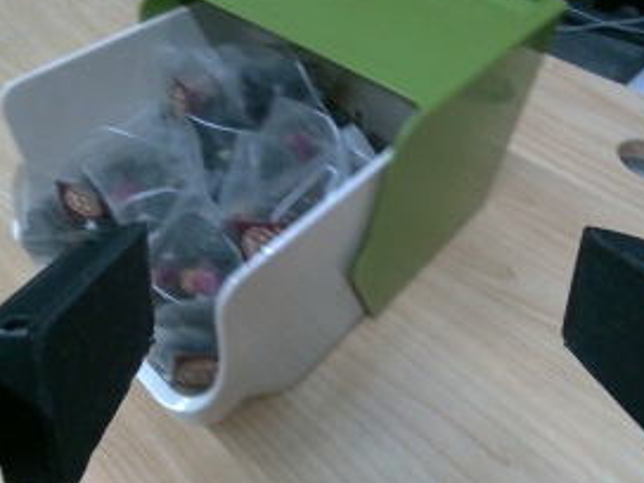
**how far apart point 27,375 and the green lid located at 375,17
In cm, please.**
20.4

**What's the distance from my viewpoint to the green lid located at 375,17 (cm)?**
22.0

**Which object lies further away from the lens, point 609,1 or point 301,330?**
point 609,1

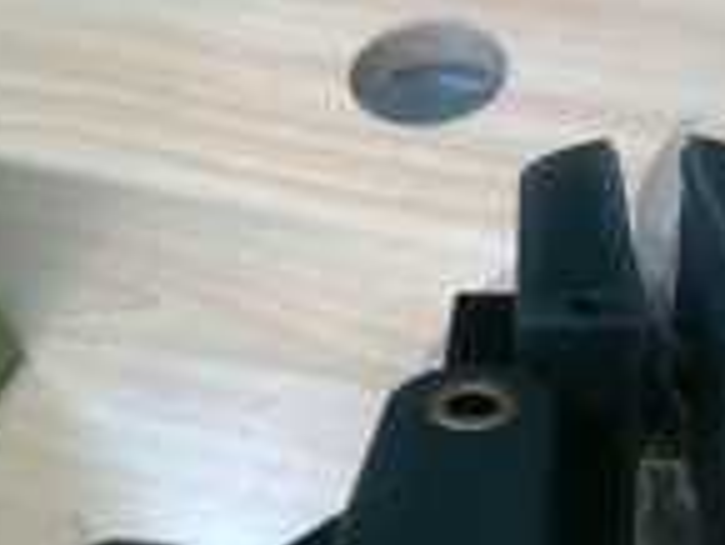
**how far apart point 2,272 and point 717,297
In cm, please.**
26.2

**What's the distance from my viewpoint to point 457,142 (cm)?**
31.8

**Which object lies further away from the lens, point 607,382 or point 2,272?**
point 2,272

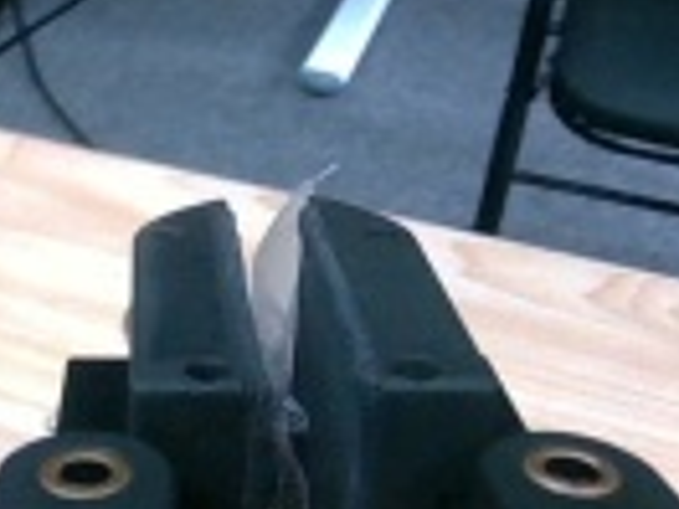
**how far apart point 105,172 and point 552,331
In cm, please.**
18.6

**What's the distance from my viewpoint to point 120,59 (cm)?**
159.3

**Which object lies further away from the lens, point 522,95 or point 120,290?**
point 522,95

